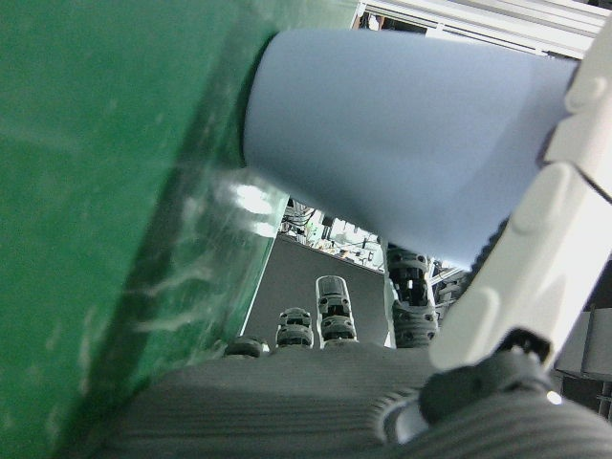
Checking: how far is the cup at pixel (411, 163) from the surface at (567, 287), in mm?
45 millimetres.
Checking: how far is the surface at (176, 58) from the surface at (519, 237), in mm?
63 millimetres.
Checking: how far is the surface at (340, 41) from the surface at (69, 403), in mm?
100 millimetres.
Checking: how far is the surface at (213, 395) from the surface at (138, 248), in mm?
32 millimetres.
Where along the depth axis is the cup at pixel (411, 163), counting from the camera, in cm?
10.2 centimetres.
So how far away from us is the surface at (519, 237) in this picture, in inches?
2.8 inches.
